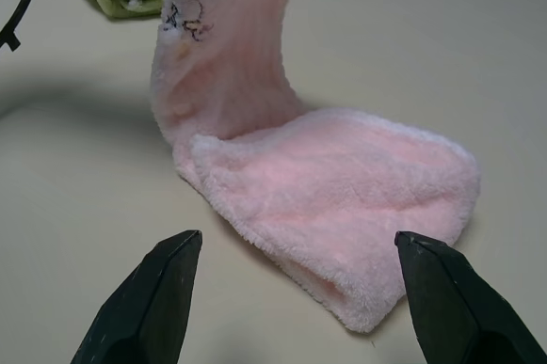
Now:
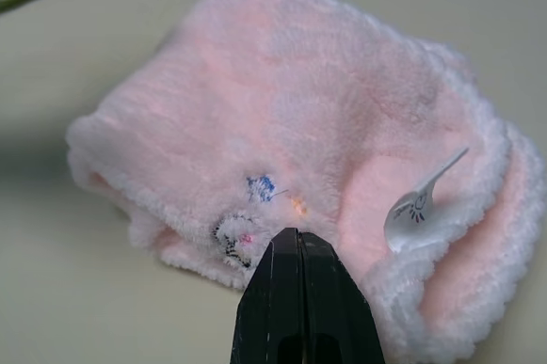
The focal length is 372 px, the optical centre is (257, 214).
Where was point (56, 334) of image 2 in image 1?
[111, 253]
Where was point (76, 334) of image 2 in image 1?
[127, 257]
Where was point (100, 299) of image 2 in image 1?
[150, 240]
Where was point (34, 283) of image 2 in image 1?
[103, 214]
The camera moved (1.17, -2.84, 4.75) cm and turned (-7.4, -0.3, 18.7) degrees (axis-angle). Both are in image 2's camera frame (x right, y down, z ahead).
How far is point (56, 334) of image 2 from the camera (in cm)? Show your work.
Same point in image 1: (111, 253)
Lens distortion: small
With the camera's turn undone = (111, 253) rotated by (7.4, 0.3, -18.7) degrees = (127, 249)
Parallax in y = 249 - 334 = -85 px
Pixels from centre = 249 - 214 = 35 px
Depth = (focal length × move down - pixels from centre × move ahead) / parallax = (372 × (-2.84) - 35 × 4.75) / (-85) = (-1056.48 - 166.25) / (-85) = -1222.73 / (-85) = 14.4 cm
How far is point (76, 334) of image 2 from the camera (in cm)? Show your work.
Same point in image 1: (127, 257)
Lens distortion: small
With the camera's turn undone = (127, 257) rotated by (7.4, 0.3, -18.7) degrees = (144, 248)
Parallax in y = 248 - 334 = -86 px
Pixels from centre = 248 - 214 = 34 px
Depth = (focal length × move down - pixels from centre × move ahead) / parallax = (372 × (-2.84) - 34 × 4.75) / (-86) = (-1056.48 - 161.5) / (-86) = -1217.98 / (-86) = 14.2 cm
